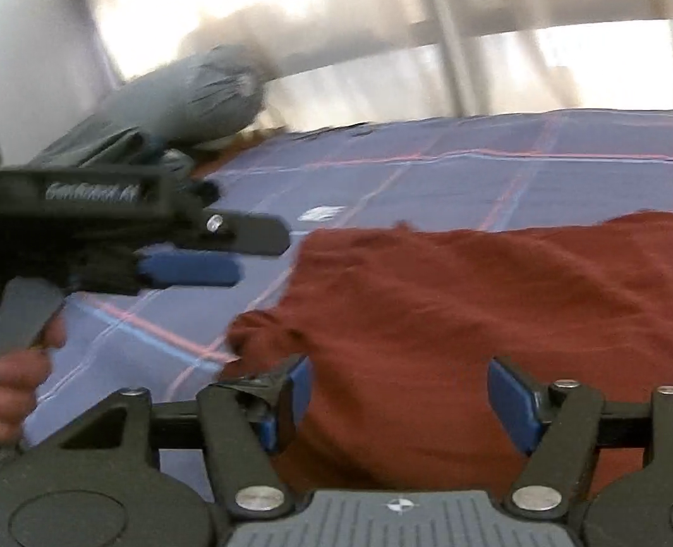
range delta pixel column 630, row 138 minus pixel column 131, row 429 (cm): 31.4
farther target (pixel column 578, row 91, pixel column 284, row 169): pixel column 284, row 169
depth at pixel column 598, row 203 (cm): 32.1
